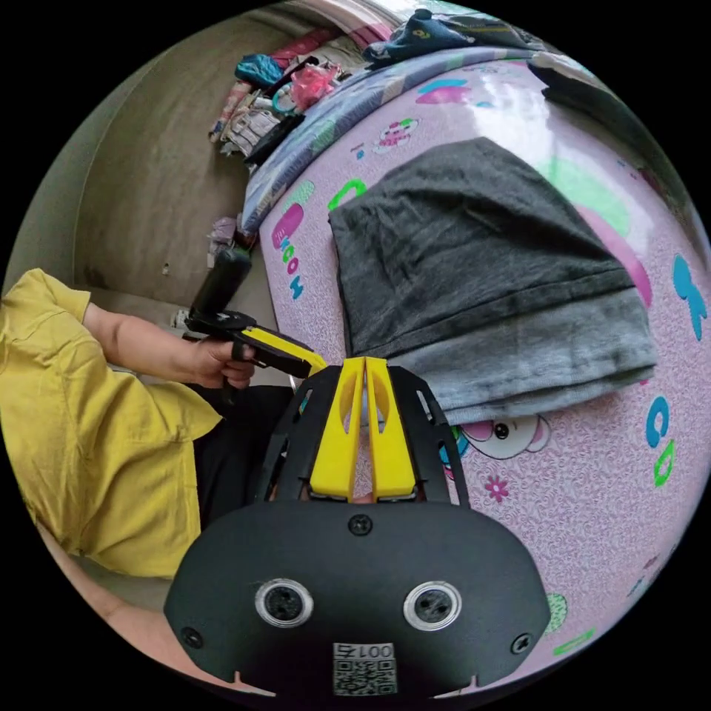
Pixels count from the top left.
<question>What's the distance to pixel (x=486, y=465) from the camera position? [inches]</question>
<answer>5 inches.</answer>
<question>Distance from camera to pixel (x=405, y=178): does it exceed 3 inches?</question>
<answer>Yes.</answer>
<question>Estimate the real-world distance between pixel (x=486, y=465) and pixel (x=256, y=529). [inches]</question>
<answer>6 inches.</answer>
